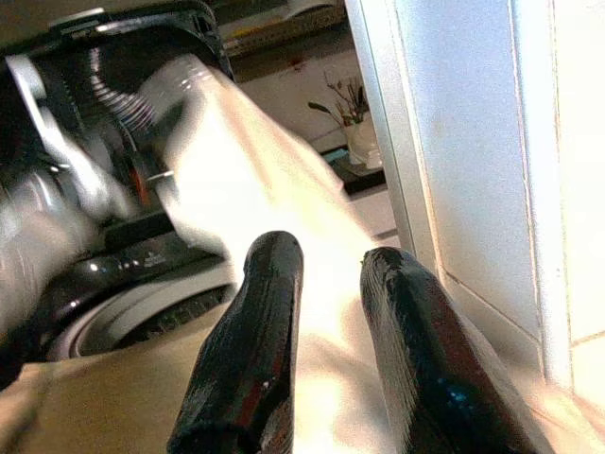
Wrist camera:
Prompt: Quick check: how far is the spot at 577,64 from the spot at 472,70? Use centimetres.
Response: Just about 5.5 cm.

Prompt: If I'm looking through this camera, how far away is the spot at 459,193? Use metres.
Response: About 0.285 m from the camera.

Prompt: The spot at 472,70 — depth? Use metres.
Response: Looks like 0.228 m.

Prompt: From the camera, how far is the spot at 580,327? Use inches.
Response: Roughly 9.3 in.

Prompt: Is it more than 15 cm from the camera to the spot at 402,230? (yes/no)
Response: Yes

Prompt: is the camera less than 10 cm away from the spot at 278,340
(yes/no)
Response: Yes

